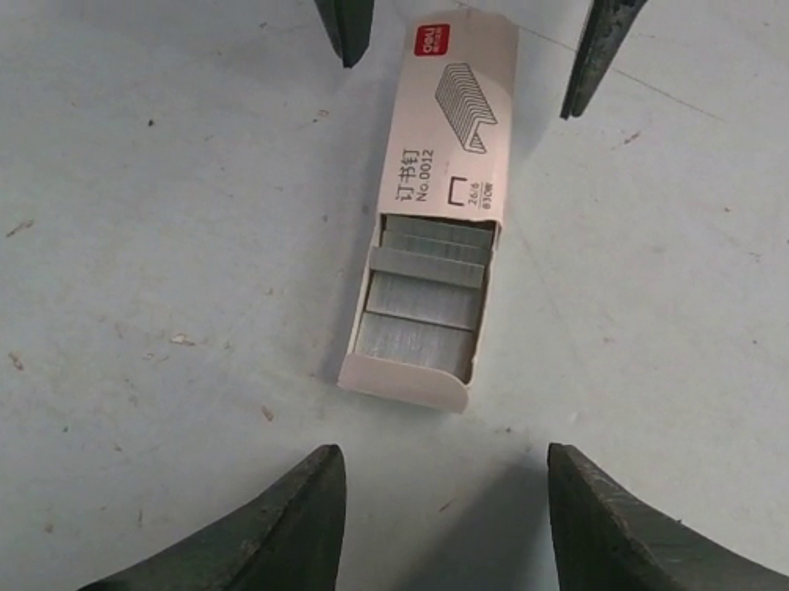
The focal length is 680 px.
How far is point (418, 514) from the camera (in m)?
0.151
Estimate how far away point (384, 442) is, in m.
0.156
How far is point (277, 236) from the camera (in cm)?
17.4
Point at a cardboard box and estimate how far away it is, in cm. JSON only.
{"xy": [409, 362], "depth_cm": 16.1}
